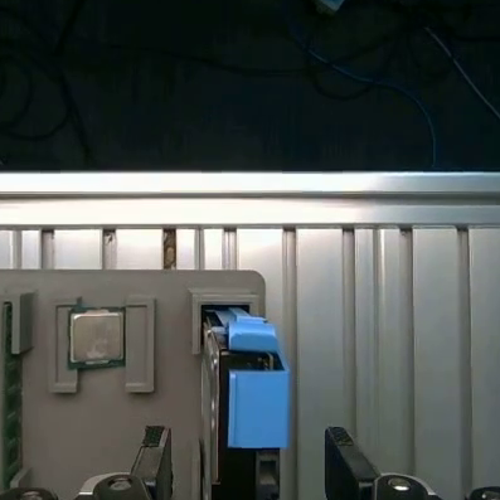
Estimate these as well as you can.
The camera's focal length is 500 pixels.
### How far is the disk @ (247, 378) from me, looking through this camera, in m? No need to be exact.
Roughly 0.17 m.

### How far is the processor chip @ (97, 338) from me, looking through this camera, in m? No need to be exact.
Roughly 0.31 m.

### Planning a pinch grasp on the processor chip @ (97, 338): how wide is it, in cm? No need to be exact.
About 3 cm, judging by the image.

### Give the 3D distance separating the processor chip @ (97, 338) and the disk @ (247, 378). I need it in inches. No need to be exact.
Close to 6 in.

